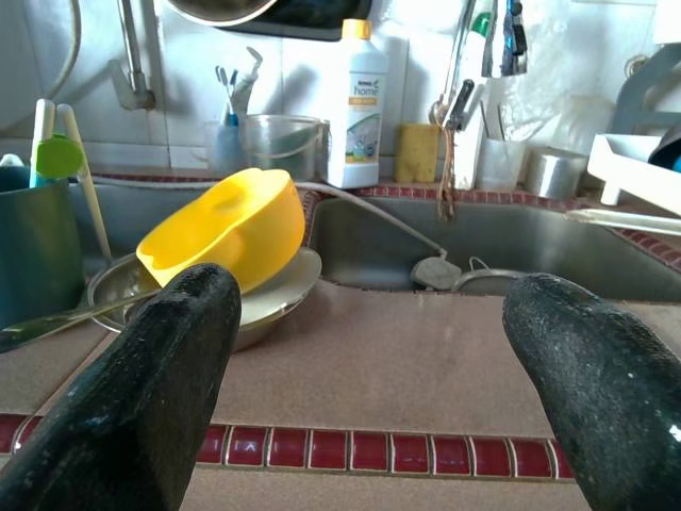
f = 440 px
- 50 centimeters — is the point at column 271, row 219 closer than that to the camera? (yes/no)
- yes
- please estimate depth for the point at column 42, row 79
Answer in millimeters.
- 663 millimeters.
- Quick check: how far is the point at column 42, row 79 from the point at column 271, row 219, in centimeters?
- The distance is about 64.7 centimeters.
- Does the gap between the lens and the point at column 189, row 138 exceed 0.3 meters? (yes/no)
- yes
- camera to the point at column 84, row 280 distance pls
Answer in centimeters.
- It's roughly 28.4 centimeters from the lens.
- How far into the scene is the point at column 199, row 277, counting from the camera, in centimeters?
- Close to 8.8 centimeters.
